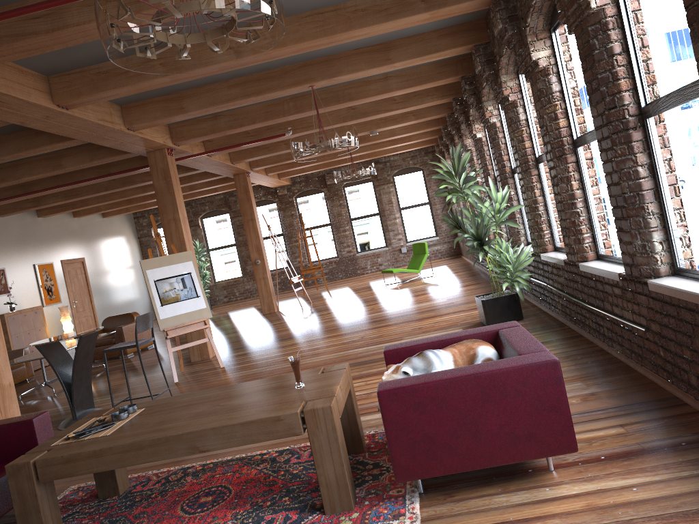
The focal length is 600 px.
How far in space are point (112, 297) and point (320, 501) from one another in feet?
46.8

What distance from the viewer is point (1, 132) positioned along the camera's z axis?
7.22 meters

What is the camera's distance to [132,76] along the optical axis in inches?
221

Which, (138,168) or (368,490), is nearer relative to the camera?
(368,490)

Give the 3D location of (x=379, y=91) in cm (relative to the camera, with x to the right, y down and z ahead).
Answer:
(41, -197, 834)

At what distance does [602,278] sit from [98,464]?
3.67 metres

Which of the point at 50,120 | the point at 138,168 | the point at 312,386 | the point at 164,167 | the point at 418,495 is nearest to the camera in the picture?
the point at 418,495

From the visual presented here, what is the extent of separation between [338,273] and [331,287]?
1.50 meters

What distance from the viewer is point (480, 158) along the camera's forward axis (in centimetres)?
972

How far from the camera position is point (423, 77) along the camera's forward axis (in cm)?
828

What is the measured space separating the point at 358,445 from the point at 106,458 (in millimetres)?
1446

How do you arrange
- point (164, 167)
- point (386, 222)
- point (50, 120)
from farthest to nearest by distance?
1. point (386, 222)
2. point (164, 167)
3. point (50, 120)

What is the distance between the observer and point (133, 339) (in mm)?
11014

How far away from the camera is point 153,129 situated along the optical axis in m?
8.04

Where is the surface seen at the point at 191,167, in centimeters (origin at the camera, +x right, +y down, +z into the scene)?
(-283, -119, 1082)

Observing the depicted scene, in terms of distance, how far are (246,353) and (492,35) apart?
17.1 ft

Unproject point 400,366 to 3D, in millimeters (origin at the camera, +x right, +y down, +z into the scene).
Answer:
(277, 722, 3291)

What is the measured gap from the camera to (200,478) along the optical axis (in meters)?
3.86

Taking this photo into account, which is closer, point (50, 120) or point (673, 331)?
point (673, 331)

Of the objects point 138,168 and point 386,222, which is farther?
point 386,222

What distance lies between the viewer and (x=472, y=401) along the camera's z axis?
282cm

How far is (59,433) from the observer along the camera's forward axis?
359cm

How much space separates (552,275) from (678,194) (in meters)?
2.93
